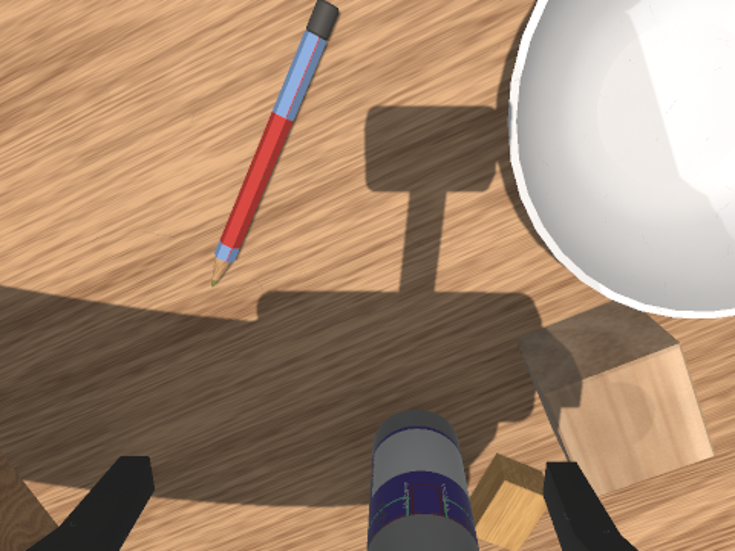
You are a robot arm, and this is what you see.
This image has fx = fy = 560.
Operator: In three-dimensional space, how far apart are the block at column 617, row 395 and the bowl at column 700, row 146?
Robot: 0.114 m
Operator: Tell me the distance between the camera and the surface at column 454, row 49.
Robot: 0.232 m
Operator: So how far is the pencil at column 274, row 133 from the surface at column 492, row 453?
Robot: 0.193 m
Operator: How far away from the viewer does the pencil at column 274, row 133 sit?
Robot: 0.237 m
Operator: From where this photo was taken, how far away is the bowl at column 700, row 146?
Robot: 0.235 m
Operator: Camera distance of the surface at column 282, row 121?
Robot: 0.235 m
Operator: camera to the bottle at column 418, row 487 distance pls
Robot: 0.228 m
